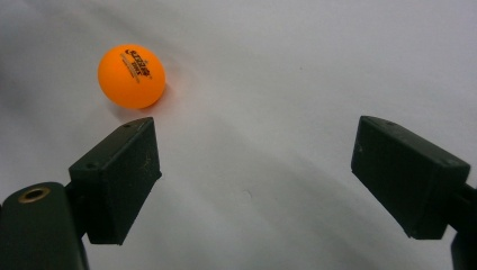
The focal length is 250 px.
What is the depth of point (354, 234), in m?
0.112
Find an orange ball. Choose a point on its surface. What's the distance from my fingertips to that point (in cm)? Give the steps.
Where the fingertips would meet: at (257, 149), depth ≈ 11.2 cm
Orange ball: at (132, 74), depth ≈ 14.0 cm
Forward = object depth - fingertip depth = 14.0 - 11.2 = 2.8 cm
Right of the fingertips ≈ -7.0 cm
Down from the fingertips ≈ -4.1 cm
Straight-line distance = √(forward² + right² + down²) = √(2.8² + (-7.0)² + (-4.1)²) = 8.6 cm
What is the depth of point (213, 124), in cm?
15.4
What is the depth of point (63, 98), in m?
0.188
